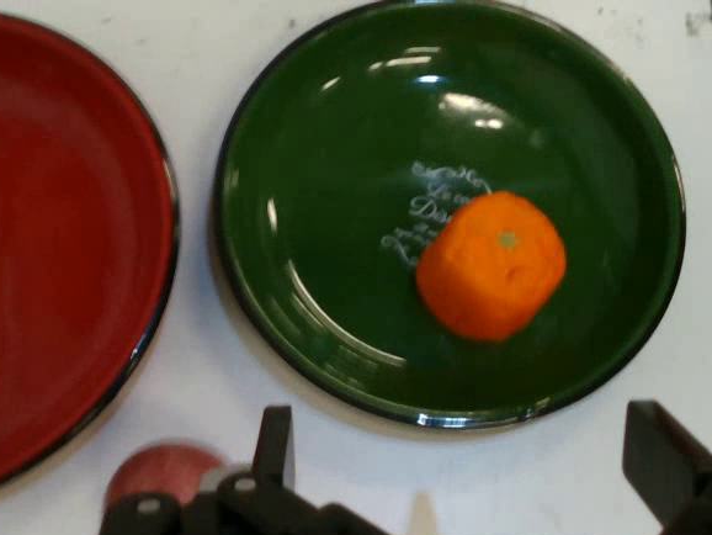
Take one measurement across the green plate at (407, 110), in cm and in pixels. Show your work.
Physical span ≈ 22.4 cm
Opposite edges: (214, 214), (684, 214)
Span in pixels = 684 - 214 = 470 px
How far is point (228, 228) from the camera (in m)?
0.352
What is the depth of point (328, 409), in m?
0.356
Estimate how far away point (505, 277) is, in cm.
32.7
